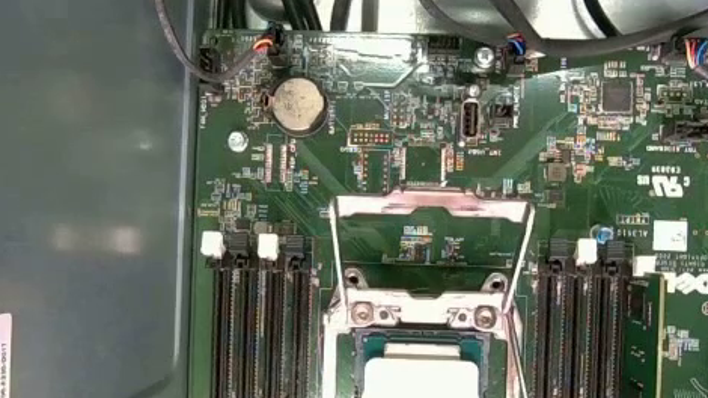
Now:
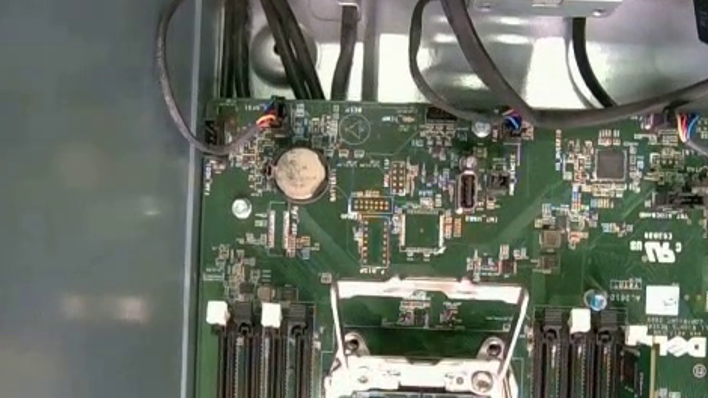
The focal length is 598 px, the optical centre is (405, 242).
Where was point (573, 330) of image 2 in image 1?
[579, 262]
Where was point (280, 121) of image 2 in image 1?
[278, 48]
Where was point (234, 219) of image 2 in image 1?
[230, 152]
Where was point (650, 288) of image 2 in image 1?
[657, 223]
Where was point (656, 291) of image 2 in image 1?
[663, 227]
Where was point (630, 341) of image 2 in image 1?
[638, 273]
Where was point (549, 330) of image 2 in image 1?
[554, 262]
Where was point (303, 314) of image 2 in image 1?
[301, 245]
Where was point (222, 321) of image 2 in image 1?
[217, 253]
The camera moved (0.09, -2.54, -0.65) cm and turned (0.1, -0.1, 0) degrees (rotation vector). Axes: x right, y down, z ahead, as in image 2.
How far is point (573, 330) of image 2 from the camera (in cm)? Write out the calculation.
In image 1: (579, 262)
Lens distortion: small
With the camera's turn undone = (579, 262) rotated by (-0.1, 0.1, 0) degrees = (580, 263)
Parallax in y = 263 − 330 = -67 px
Pixels from centre = 263 − 242 = 21 px
Depth = (focal length × move down − pixels from centre × move ahead) / parallax = (598 × (-2.54) − 21 × (-0.65)) / (-67) = (-1518.92 − (-13.65)) / (-67) = -1505.27 / (-67) = 22.5 cm
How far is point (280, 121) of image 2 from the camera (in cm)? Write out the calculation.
In image 1: (278, 48)
Lens distortion: small
With the camera's turn undone = (278, 48) rotated by (-0.1, 0.1, 0) degrees = (279, 49)
Parallax in y = 49 − 121 = -72 px
Pixels from centre = 49 − 242 = -193 px
Depth = (focal length × move down − pixels from centre × move ahead) / parallax = (598 × (-2.54) − (-193) × (-0.65)) / (-72) = (-1518.92 − 125.45) / (-72) = -1644.37 / (-72) = 22.8 cm
